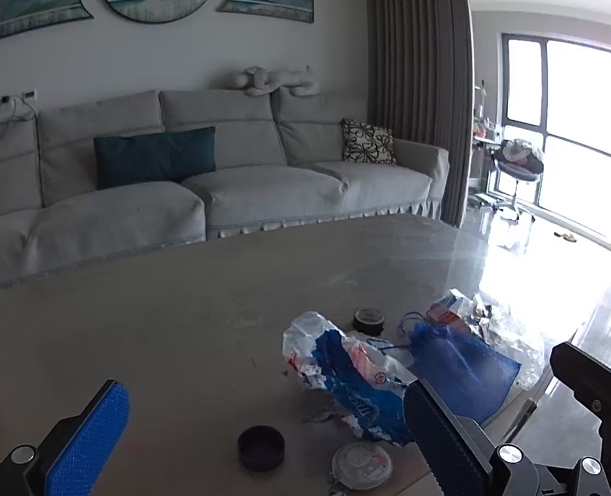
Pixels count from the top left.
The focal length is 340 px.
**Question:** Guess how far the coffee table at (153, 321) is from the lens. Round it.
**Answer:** The coffee table at (153, 321) sits about 19 inches away.

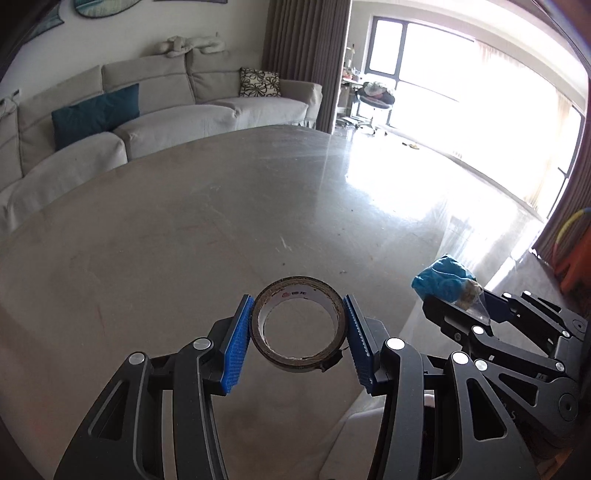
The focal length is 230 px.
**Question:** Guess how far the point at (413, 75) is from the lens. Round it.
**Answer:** The point at (413, 75) sits about 101 inches away.

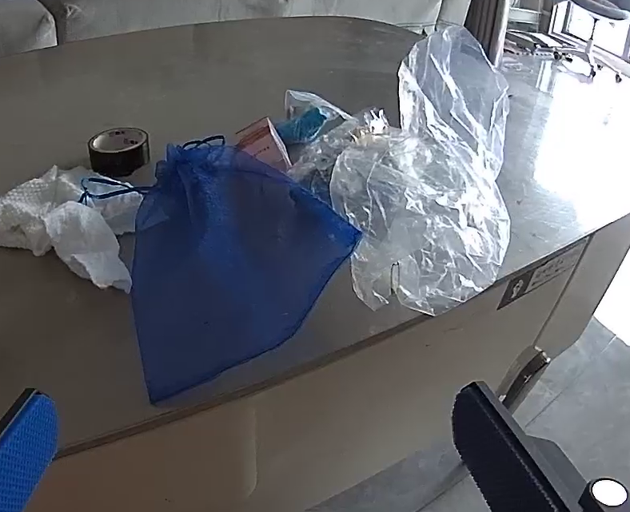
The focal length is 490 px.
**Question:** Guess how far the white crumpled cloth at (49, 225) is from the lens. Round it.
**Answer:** The white crumpled cloth at (49, 225) sits about 10 inches away.

